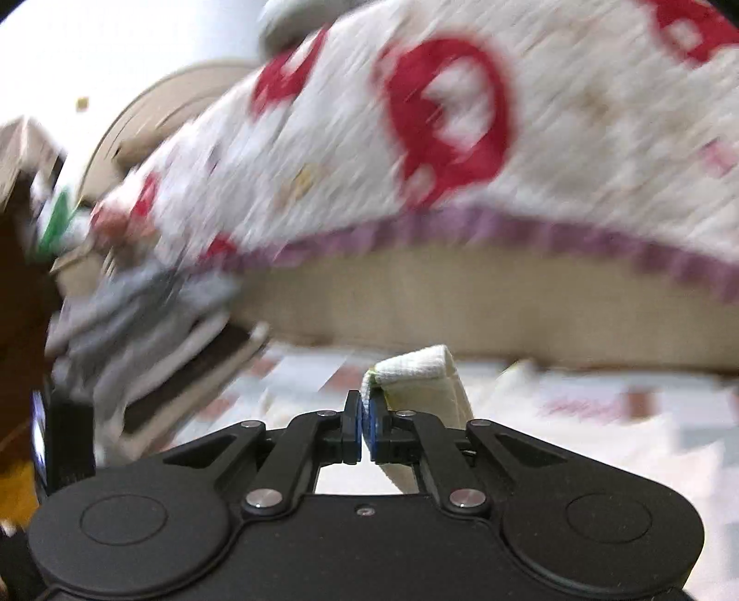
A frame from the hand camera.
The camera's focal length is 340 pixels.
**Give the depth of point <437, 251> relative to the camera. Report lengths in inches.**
18.6 inches.

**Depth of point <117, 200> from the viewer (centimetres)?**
91.5 centimetres.

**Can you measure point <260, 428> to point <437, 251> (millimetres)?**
425 millimetres.

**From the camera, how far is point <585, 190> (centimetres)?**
31.4 centimetres.

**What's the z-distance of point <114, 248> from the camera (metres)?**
0.720 metres.

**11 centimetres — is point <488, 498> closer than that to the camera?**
Yes.

